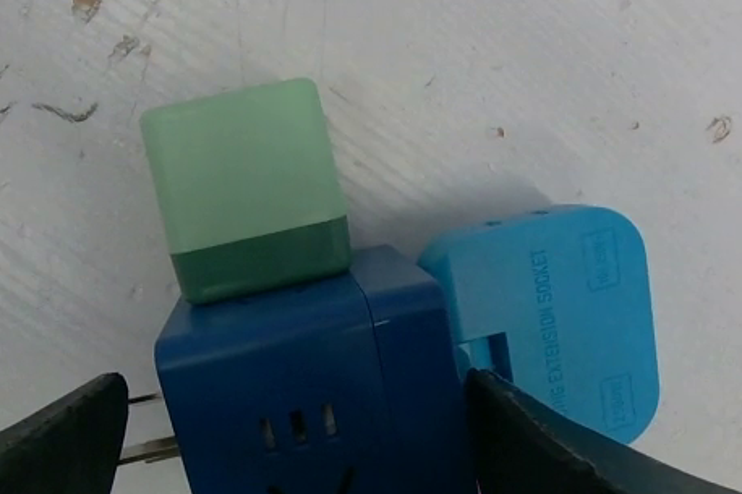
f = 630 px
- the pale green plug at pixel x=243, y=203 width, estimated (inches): 1.5
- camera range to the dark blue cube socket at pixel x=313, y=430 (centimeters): 12.4
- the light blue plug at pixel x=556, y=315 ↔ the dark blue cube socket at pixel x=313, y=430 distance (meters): 0.067
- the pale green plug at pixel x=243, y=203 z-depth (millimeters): 136
